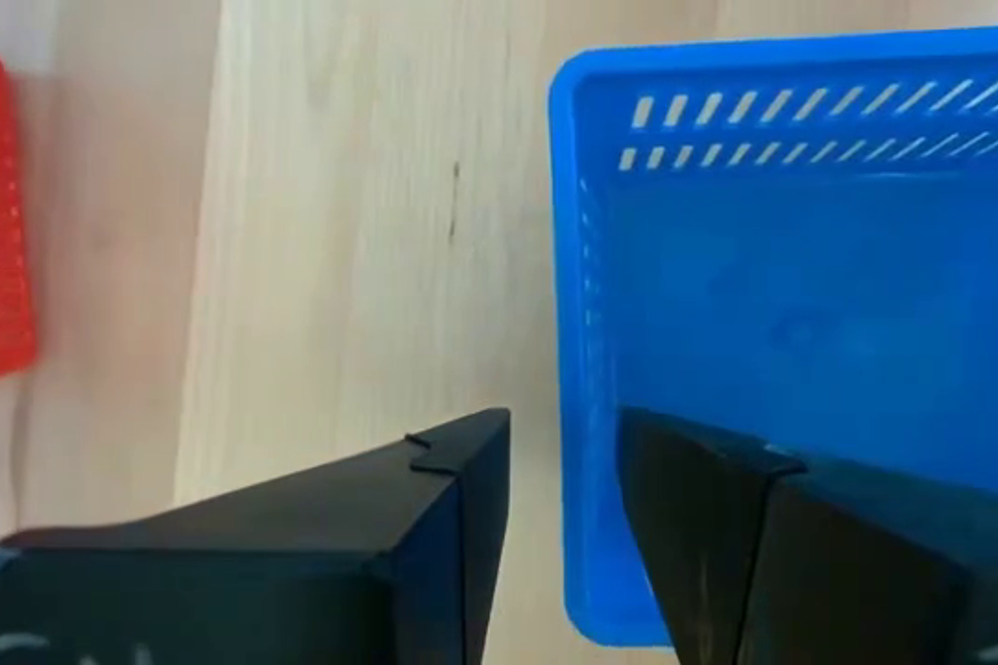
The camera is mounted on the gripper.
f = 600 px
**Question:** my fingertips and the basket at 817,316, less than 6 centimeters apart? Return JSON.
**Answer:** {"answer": false}

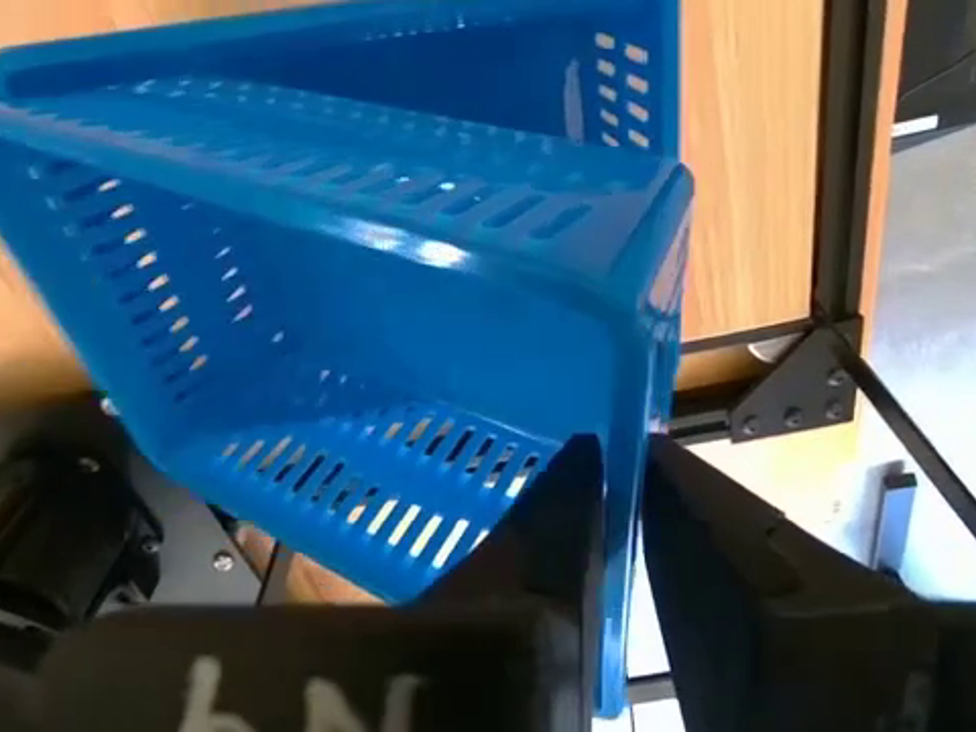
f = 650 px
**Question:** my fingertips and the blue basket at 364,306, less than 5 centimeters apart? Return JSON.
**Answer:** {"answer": false}

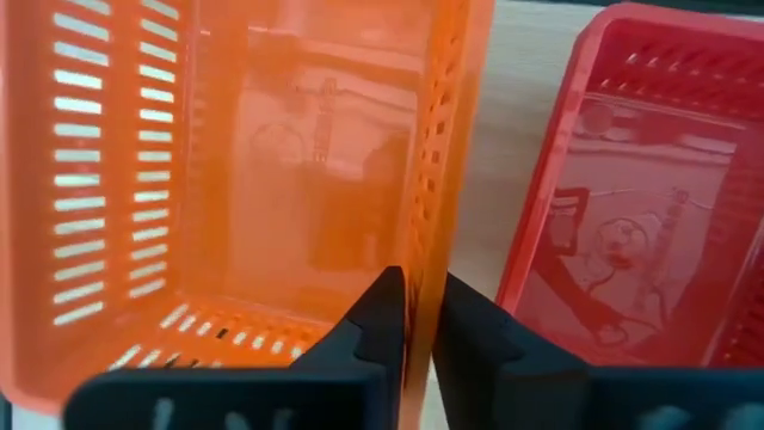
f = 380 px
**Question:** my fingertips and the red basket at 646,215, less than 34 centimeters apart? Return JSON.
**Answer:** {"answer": true}

